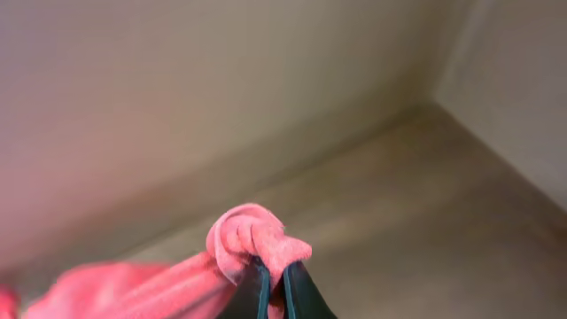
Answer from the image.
> Could you figure out which of the surface at (48, 16) and the surface at (31, 285) is farther away?
the surface at (31, 285)
> Estimate the camera's range to the surface at (411, 207).
roughly 547 millimeters
> Where along the depth axis is the surface at (42, 213), counting from the camera?
roughly 418 millimeters
> what is distance of the surface at (163, 253) to the camera
roughly 605 millimeters
> Kindly provide the distance between the surface at (450, 144) and the surface at (163, 253).
roughly 649 millimeters
> If I'm looking through this camera, how far away is the surface at (367, 209)?
roughly 565 millimeters
